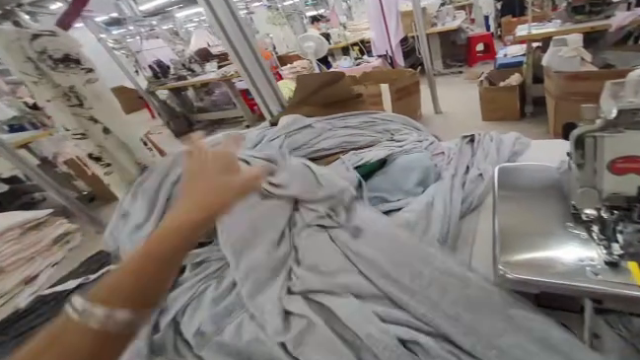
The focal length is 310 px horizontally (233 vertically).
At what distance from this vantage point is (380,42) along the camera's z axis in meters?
2.96

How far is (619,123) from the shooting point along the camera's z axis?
202 millimetres

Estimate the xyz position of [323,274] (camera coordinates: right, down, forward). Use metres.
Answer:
(0.011, 0.155, 0.455)

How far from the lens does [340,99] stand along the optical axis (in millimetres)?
775

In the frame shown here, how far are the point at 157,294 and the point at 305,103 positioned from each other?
59.3 cm

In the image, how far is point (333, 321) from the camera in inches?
15.66

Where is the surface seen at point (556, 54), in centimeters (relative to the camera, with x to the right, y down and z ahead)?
(119.9, -82.7, 126.1)

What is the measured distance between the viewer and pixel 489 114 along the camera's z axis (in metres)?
2.02

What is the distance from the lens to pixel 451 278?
0.38 metres

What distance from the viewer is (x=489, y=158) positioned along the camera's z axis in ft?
1.78

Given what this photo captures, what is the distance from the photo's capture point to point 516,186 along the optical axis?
414mm

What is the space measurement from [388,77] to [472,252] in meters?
1.82

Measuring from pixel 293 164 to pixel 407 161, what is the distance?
22.4 cm

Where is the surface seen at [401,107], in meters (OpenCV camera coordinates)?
(0.589, -0.689, 2.078)

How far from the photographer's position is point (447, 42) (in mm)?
3164
